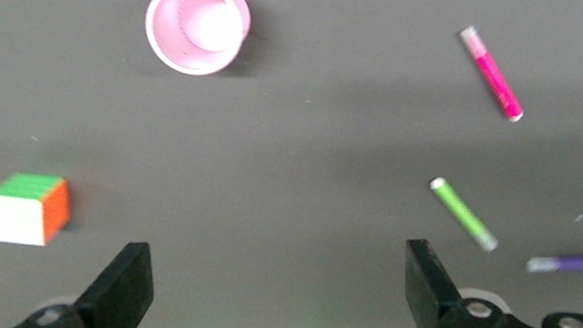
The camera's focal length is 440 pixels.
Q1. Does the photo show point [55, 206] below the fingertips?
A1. No.

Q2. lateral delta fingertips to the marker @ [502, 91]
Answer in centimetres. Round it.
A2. It's 25 cm right.

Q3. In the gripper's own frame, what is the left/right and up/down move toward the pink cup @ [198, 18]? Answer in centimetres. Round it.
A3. Move 12 cm left and 13 cm up.

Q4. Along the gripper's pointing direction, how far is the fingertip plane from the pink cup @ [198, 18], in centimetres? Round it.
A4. Looks like 35 cm.

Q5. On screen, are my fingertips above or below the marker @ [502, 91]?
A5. The fingertips appear below the marker @ [502, 91] in the picture.

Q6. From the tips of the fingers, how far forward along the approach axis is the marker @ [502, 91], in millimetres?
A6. That'd be 367 mm.

